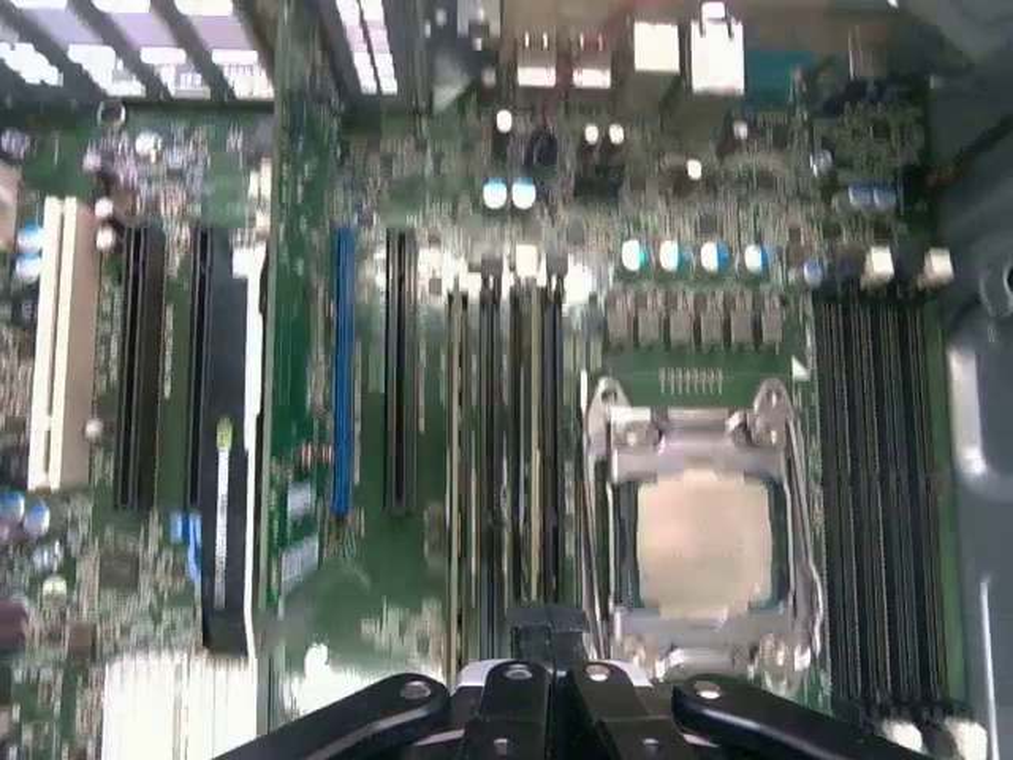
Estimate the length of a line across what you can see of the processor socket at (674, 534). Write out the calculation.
Physical size ≈ 7.4 cm
Endpoints: (586, 533), (814, 537)
Size in pixels = √((814 − 586)² + (537 − 533)²) = 228 px
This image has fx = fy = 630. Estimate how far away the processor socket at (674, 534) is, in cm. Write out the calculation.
Distance = focal length × physical size / size in pixels = 630 × 7.4 / 228 = 20.4 cm
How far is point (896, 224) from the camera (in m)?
0.22
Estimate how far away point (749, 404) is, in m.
0.21
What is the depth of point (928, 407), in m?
0.21
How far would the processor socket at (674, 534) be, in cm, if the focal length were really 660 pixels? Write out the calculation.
Distance = focal length × physical size / size in pixels = 660 × 7.4 / 228 = 21.4 cm
